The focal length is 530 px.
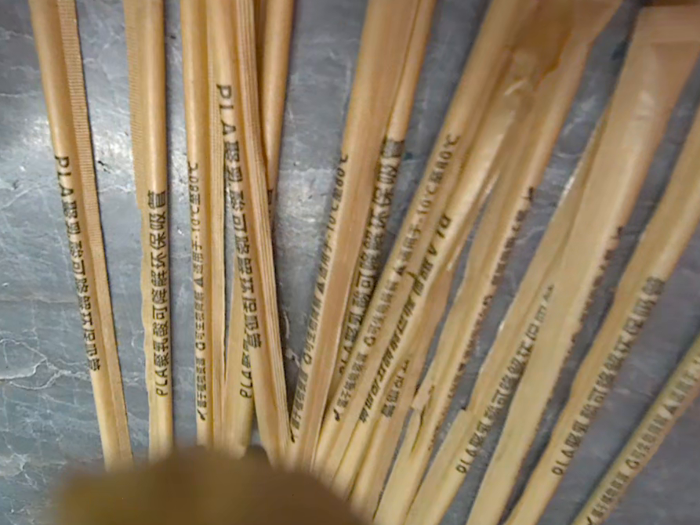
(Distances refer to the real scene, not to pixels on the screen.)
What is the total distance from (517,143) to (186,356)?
140mm

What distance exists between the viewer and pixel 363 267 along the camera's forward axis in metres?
0.181

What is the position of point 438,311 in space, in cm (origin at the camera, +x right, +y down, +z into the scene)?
(2.8, 1.4, 19.7)

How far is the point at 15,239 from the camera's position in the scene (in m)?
0.173

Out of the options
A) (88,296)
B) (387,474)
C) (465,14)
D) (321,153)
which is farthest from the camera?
(387,474)

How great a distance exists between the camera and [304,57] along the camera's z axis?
14.3 cm

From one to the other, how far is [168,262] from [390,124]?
88 mm

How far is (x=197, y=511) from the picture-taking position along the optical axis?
0.263 feet

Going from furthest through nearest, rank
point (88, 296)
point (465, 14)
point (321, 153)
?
point (88, 296) → point (321, 153) → point (465, 14)

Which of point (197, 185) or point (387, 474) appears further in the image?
point (387, 474)

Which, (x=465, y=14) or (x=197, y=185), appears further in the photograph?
(x=197, y=185)

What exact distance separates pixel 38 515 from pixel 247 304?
0.636 feet

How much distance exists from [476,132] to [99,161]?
0.114 meters

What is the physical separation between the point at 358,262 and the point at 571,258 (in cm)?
6.2

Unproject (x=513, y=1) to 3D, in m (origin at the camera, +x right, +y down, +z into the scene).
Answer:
(0.039, -0.060, 0.133)

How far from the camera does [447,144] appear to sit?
0.495 ft

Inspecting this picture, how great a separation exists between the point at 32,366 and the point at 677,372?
0.791 feet

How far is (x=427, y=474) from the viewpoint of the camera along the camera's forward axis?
0.250 metres

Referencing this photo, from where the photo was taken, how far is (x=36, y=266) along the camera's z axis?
0.180 metres

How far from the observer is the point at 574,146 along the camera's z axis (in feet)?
0.539

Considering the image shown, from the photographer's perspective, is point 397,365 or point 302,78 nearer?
point 302,78

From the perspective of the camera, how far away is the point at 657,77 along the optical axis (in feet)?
0.468

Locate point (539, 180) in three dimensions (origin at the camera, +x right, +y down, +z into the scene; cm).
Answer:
(5.2, -2.3, 16.4)
